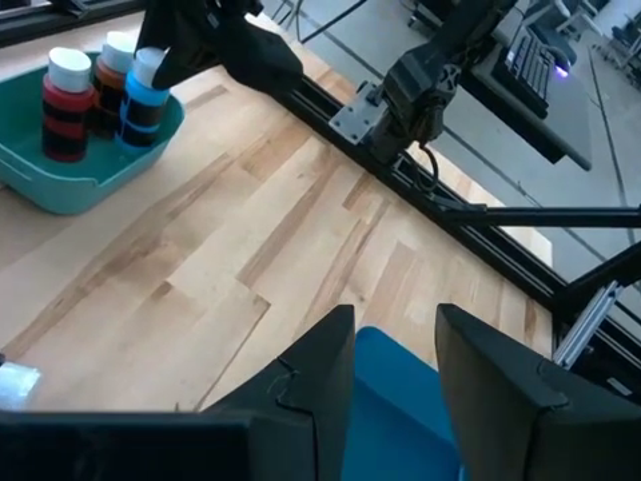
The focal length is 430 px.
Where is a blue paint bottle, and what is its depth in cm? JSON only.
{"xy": [143, 106], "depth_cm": 36.3}
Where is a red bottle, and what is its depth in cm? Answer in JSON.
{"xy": [68, 91], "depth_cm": 33.3}
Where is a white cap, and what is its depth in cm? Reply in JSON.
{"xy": [12, 382], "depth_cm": 25.7}
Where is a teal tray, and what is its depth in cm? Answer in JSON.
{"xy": [66, 187], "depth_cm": 32.3}
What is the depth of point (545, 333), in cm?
62.6
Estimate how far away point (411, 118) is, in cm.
55.0
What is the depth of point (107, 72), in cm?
37.0
